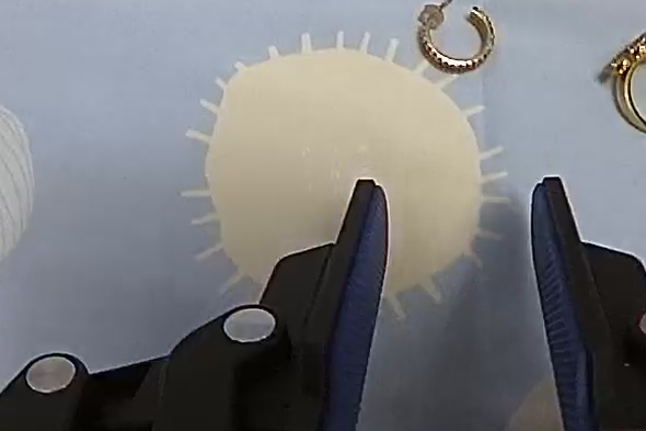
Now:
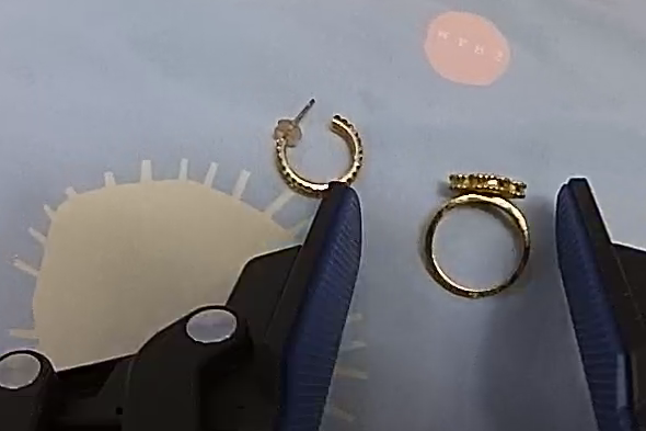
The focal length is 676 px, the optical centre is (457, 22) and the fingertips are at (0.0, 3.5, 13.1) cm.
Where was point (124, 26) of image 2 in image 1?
out of view
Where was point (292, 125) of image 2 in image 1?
[437, 10]
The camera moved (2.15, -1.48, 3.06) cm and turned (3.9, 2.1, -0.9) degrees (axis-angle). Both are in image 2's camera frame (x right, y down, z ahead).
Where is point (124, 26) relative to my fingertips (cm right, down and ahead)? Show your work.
In image 1: out of view, so can't triangulate
Depth ≈ 14.3 cm
Right of the camera ≈ -7.7 cm
Down from the camera ≈ 0.1 cm
Offset = (right, down, depth) - fingertips = (-7.7, 0.1, 14.3) - (0.0, 3.5, 13.1) = (-7.7, -3.4, 1.2) cm
Between the fingers? no
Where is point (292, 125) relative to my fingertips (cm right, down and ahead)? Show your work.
In image 1: (437, 10)
Lens distortion: small
Without the rotation = (437, 10) rotated by (-3.9, -2.1, 0.9) degrees = (412, 56)
Parallax in x = 412 - 292 = 120 px
Pixels from centre = 412 - 457 = -45 px
Depth = (focal length * move right - pixels from centre * move ahead) / parallax = (676 * 2.15 - (-45) * 3.06) / 120 = (1453.4 - (-137.7)) / 120 = 1591.1 / 120 = 13.3 cm
Right of the camera = (x - centre x) * depth / focal length = (292 - 457) * 13.3 / 676 = -3.2 cm
Down from the camera = (y - centre y) * depth / focal length = (125 - 22) * 13.3 / 676 = 2.0 cm
Offset = (right, down, depth) - fingertips = (-3.2, 2.0, 13.3) - (0.0, 3.5, 13.1) = (-3.2, -1.5, 0.2) cm
Between the fingers? maybe
